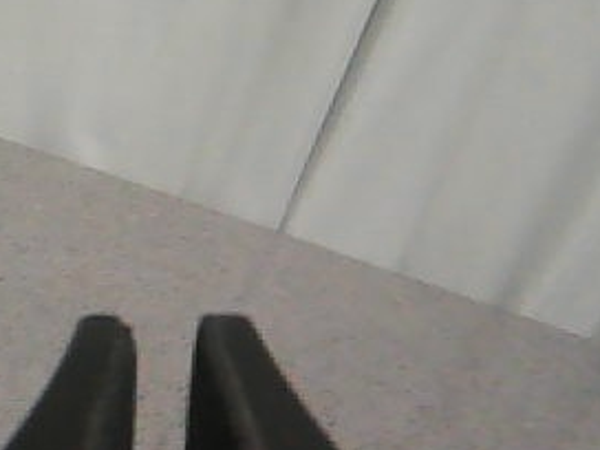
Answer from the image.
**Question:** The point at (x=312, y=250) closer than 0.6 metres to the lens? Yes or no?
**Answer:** no

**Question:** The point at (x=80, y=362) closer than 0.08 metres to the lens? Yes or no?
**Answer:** no

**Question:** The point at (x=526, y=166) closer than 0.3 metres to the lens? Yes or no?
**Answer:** no

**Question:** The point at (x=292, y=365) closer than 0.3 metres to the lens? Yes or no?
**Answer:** no

